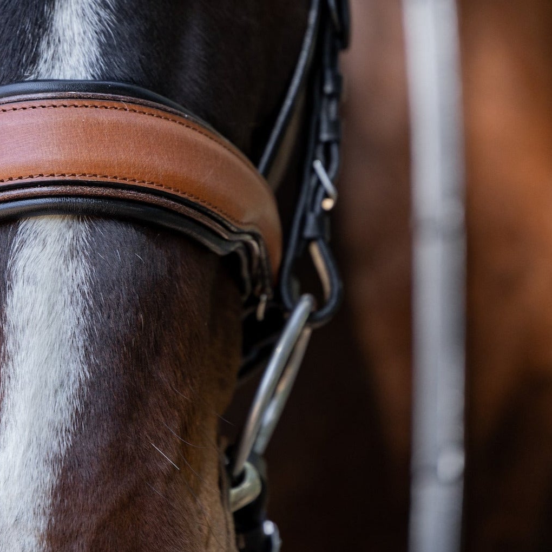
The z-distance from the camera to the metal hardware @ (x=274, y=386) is 61 centimetres.
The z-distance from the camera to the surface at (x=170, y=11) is 57 centimetres.
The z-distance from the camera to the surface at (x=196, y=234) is 56 centimetres.
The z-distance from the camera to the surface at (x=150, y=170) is 55 centimetres.
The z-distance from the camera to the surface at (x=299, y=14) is 65 centimetres.
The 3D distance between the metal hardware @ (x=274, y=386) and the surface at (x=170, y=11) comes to 13 centimetres.
